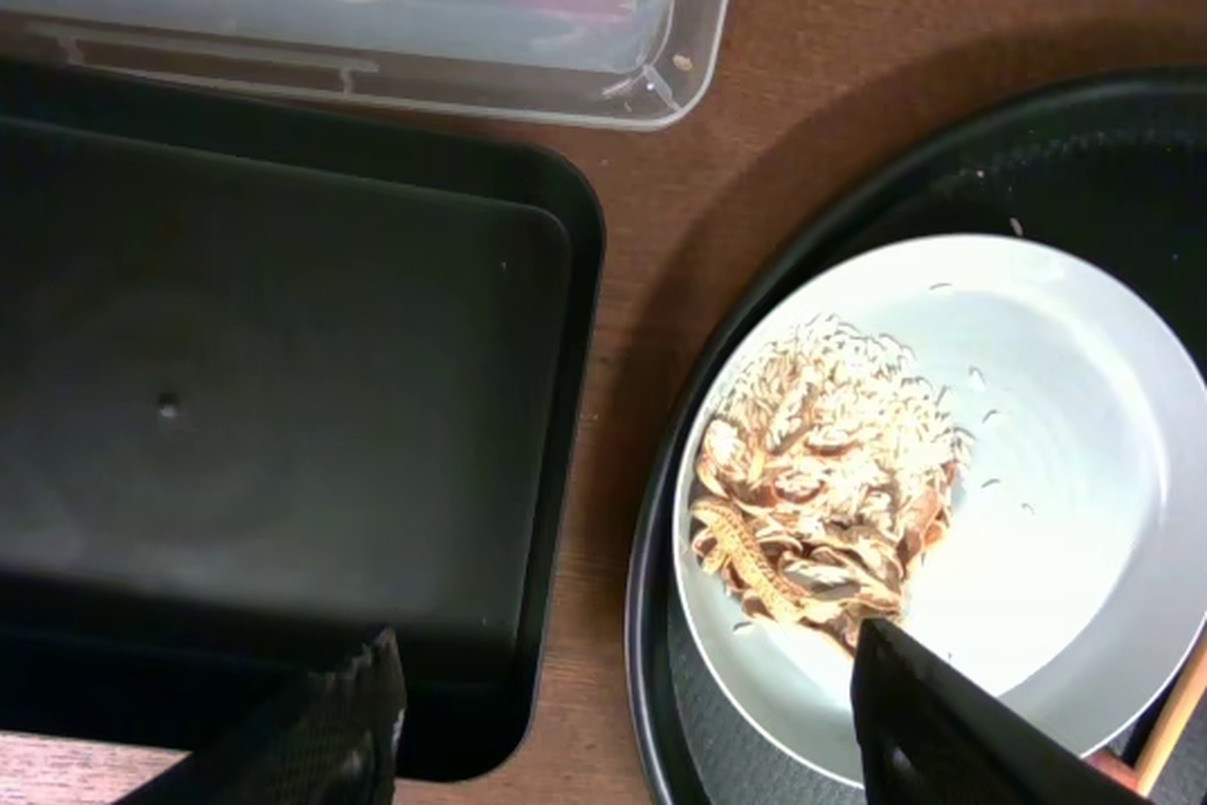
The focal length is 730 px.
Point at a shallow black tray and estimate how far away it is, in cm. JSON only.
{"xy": [207, 401], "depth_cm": 24.0}
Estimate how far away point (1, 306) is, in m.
0.234
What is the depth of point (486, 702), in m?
0.250
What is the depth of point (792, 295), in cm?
23.2
